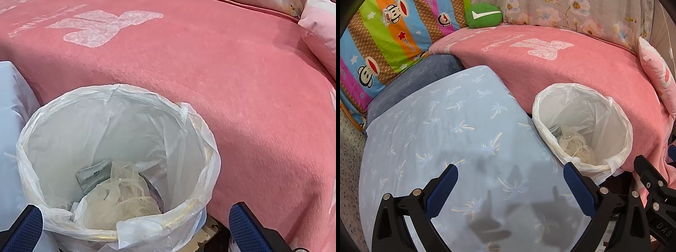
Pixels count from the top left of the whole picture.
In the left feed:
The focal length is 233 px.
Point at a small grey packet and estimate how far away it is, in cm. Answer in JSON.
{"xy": [94, 173], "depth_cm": 45.5}
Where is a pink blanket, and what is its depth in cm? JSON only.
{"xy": [191, 61], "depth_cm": 38.9}
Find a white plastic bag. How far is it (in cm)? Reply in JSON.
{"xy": [183, 125], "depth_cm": 32.8}
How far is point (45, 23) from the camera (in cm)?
54.0
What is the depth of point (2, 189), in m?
0.253
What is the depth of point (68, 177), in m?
0.426
